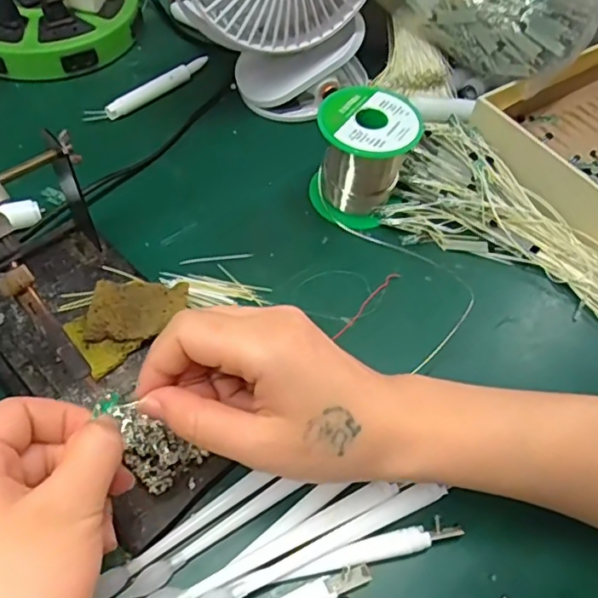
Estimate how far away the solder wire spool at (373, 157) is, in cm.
39.8
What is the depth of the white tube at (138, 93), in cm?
47.3
